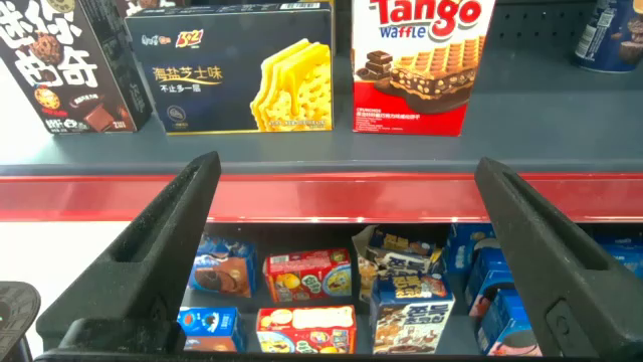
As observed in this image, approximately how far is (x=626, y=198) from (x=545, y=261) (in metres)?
0.257

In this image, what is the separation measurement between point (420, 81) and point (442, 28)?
0.042 m

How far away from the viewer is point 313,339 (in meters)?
0.515

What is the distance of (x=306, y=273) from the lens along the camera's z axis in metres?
0.583

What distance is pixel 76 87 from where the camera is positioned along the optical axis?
0.295 metres

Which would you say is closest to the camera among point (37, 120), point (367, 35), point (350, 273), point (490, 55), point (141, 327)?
point (141, 327)

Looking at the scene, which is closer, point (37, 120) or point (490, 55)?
point (37, 120)

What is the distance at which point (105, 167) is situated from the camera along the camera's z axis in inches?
10.94

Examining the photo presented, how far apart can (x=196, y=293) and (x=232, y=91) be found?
18.90 inches

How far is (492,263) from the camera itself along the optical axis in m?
0.540

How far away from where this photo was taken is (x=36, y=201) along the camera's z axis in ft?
0.896

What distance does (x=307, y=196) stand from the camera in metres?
0.274

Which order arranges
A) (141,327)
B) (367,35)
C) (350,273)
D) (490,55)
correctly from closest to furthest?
(141,327) < (367,35) < (490,55) < (350,273)

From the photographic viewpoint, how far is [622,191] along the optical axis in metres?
0.263

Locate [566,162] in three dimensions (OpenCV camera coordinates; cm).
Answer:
(19.9, -1.9, 27.2)

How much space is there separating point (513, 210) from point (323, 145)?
0.688ft

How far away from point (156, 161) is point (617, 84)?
504mm

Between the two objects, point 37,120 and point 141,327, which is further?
point 37,120

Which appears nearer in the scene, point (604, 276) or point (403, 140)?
point (604, 276)

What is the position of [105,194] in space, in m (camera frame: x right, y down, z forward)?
(-0.175, 0.007, 0.270)

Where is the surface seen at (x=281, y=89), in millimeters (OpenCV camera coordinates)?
(-35, -83, 289)

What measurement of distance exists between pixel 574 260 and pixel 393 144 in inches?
8.74

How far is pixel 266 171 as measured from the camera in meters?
0.276
